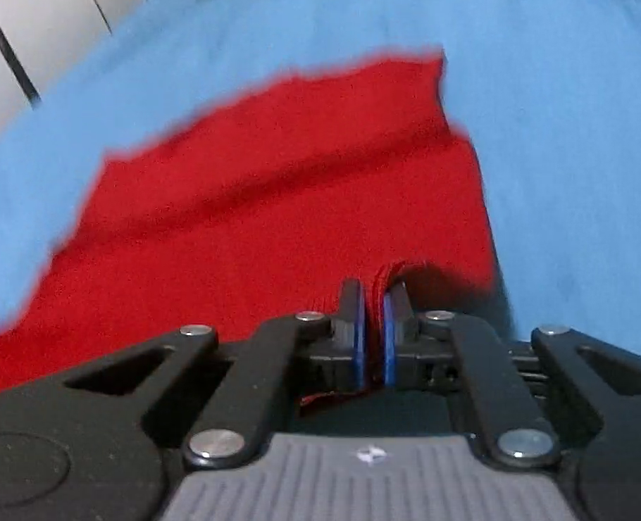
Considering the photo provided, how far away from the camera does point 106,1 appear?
1602 mm

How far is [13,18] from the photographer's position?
118.9 centimetres

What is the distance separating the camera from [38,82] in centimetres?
129.7

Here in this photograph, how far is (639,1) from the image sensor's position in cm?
44.3

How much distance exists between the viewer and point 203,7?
1116 mm

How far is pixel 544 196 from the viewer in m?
0.337

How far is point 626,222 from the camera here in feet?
0.953

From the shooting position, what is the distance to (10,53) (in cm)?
118.1

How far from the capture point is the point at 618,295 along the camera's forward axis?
264 millimetres
